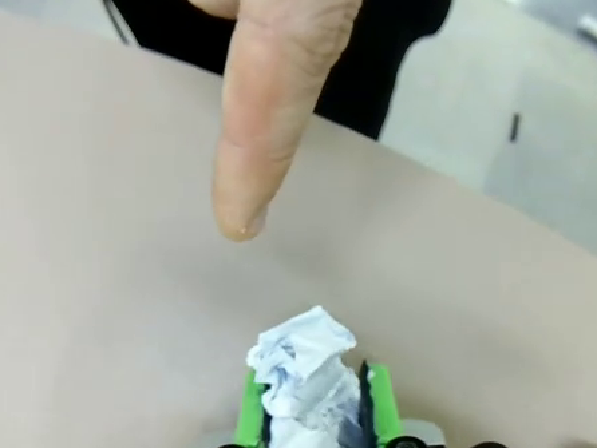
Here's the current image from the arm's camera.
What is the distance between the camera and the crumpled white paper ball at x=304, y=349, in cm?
13.0

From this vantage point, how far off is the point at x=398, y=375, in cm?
16.5

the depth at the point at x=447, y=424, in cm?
16.0

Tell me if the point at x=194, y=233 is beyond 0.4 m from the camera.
No.

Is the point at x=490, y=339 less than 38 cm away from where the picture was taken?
Yes.

